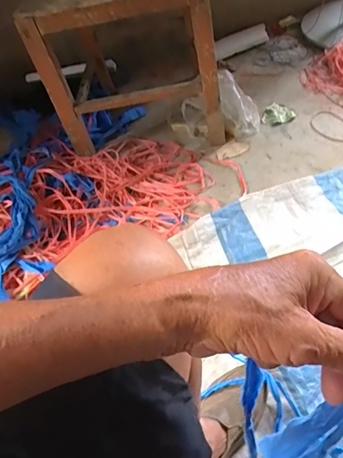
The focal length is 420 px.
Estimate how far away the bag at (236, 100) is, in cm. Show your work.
Edge pixels: (227, 69), (241, 139)
Actual size ≈ 21.8 cm
Size in the image = √((241 - 227)² + (139 - 69)²) = 71 px
Distance from the camera = focal length · actual size / size in the image = 420 · 21.8 / 71 = 129.0 cm
